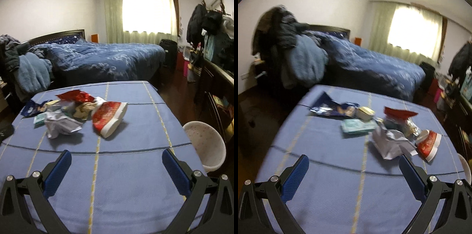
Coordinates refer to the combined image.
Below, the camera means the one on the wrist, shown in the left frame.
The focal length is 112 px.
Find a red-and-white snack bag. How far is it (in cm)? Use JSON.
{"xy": [109, 115], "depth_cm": 26.2}
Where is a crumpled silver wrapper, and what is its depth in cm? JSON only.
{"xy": [62, 125], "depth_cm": 22.8}
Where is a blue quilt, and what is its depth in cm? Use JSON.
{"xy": [109, 57], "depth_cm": 63.2}
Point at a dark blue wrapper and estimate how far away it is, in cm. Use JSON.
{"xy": [31, 109], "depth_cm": 33.1}
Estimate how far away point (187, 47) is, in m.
1.583
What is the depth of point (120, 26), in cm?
241.4
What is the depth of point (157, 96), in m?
0.376
